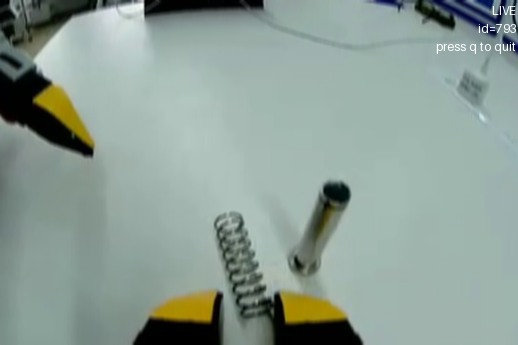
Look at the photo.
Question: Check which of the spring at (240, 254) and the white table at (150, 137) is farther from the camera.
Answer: Looks like the white table.

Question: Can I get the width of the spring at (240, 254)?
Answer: It measures about 1.7 cm.

